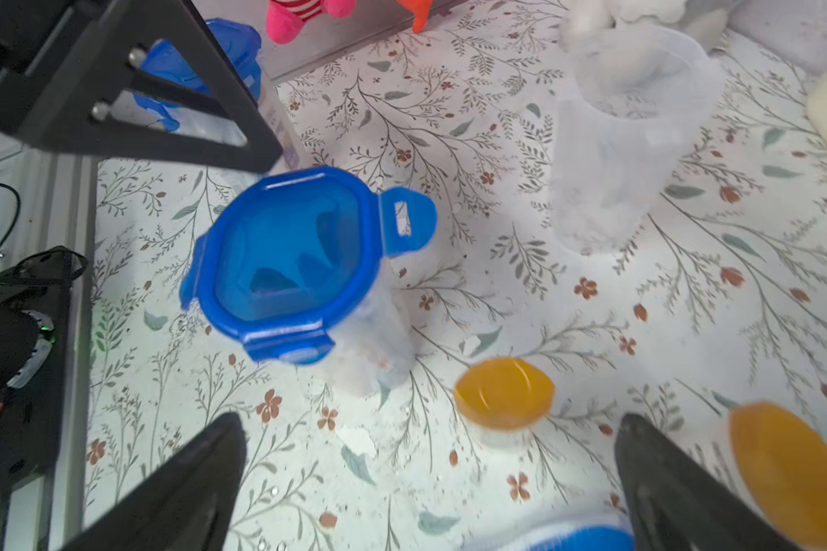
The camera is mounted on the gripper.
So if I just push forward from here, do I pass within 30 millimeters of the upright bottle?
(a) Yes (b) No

(b) No

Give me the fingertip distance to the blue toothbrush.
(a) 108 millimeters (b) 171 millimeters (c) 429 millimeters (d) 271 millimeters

(b) 171 millimeters

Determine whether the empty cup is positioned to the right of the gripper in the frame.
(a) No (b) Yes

(b) Yes

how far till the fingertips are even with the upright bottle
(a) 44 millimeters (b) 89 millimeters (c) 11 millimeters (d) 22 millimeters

(a) 44 millimeters

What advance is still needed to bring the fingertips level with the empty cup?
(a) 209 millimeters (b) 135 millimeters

(b) 135 millimeters

